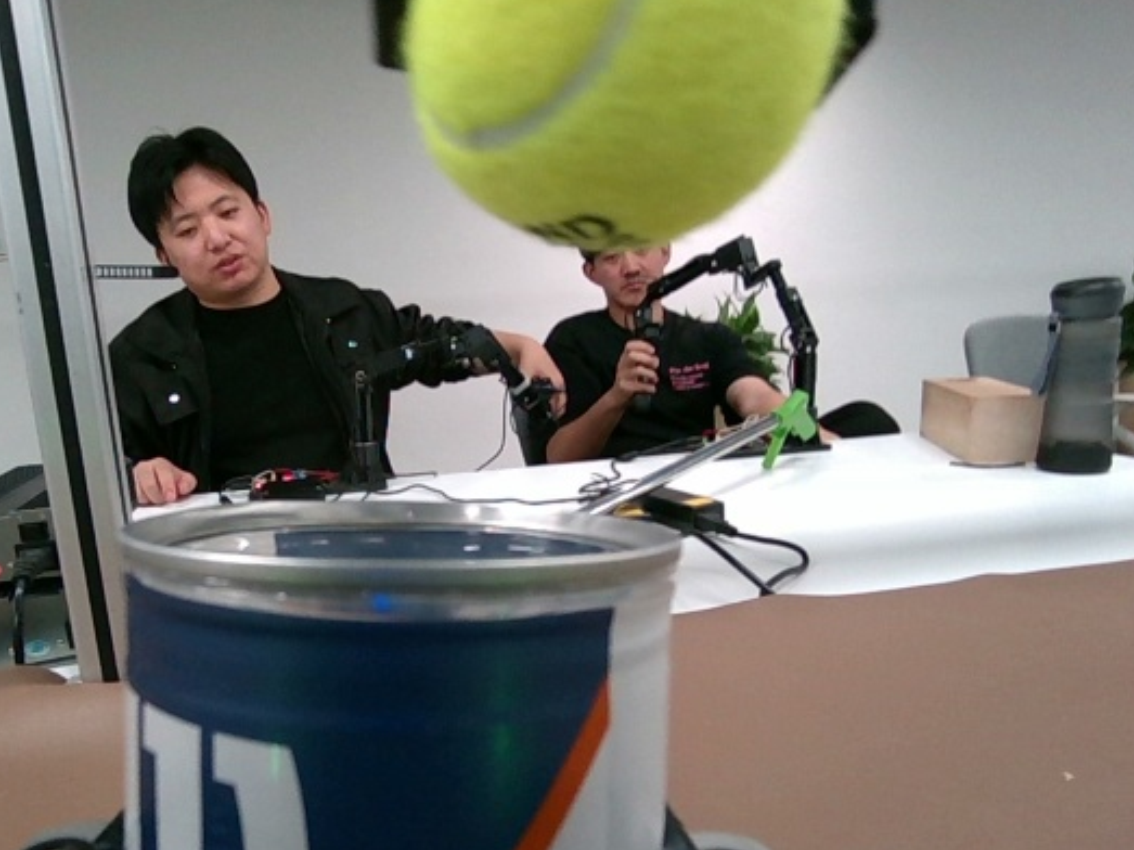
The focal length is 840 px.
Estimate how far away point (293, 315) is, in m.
1.526
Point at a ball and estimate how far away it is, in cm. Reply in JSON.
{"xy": [625, 89], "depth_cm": 14.2}
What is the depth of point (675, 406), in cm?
181.6
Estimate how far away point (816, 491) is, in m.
1.025
